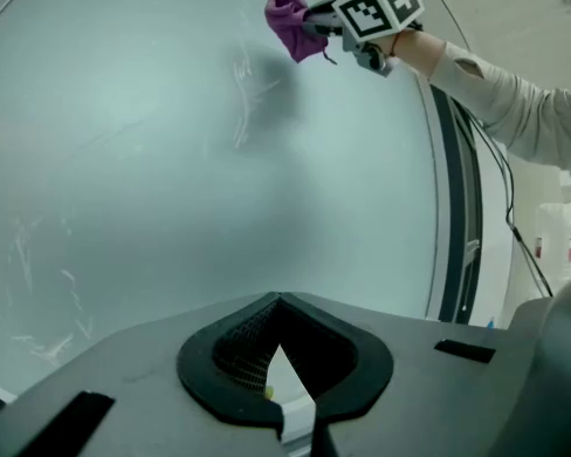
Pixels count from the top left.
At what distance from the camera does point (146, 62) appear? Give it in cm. 14.9
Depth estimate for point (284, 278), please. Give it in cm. 28.3
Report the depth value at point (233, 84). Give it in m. 0.218
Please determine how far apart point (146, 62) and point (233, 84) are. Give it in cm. 14.5
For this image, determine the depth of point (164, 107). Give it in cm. 17.7
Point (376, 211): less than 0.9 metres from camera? yes
